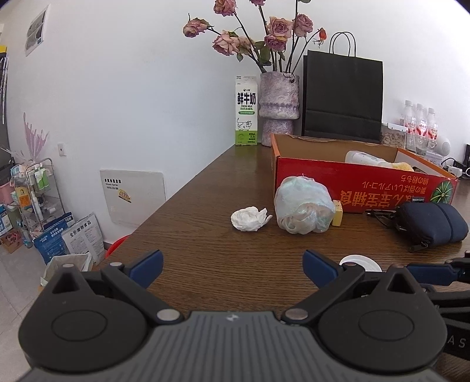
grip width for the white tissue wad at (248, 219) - 0.027 m
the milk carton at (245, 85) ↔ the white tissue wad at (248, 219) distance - 0.547 m
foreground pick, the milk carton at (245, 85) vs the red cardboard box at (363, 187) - the red cardboard box
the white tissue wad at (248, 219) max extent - 0.045 m
